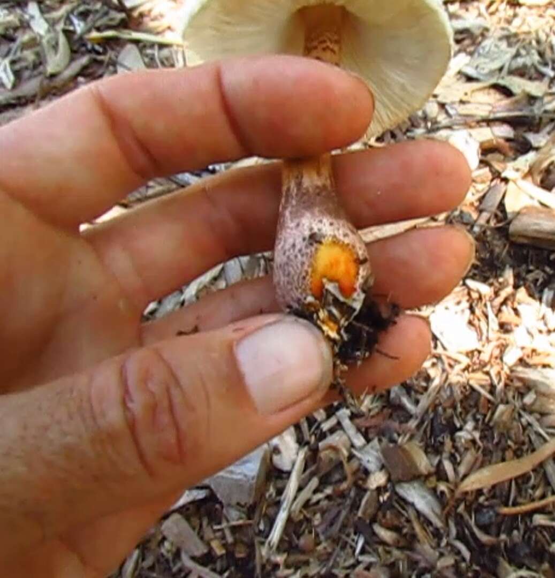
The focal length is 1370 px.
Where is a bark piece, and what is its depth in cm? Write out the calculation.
Position in the image: (242, 479)
Endpoints: (219, 499), (268, 455)
Size in the image = √((268 - 219)² + (499 - 455)²) = 66 px
Real size ≈ 1.7 cm
Distance = focal length · real size / size in the image = 1370 · 1.7 / 66 = 35.3 cm
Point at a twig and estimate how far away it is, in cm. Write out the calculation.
Position in the image: (286, 501)
Endpoints: (266, 554), (305, 447)
Size in the image = √((305 - 266)² + (554 - 447)²) = 114 px
Real size ≈ 2.9 cm
Distance = focal length · real size / size in the image = 1370 · 2.9 / 114 = 34.9 cm
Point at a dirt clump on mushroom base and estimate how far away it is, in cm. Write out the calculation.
Position in the image: (351, 333)
Endpoints: (345, 402), (367, 293)
Size in the image = √((367 - 345)² + (402 - 293)²) = 111 px
Real size ≈ 2.5 cm
Distance = focal length · real size / size in the image = 1370 · 2.5 / 111 = 30.9 cm
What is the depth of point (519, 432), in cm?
35.5
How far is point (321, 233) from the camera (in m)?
0.306
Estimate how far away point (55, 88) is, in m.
0.449
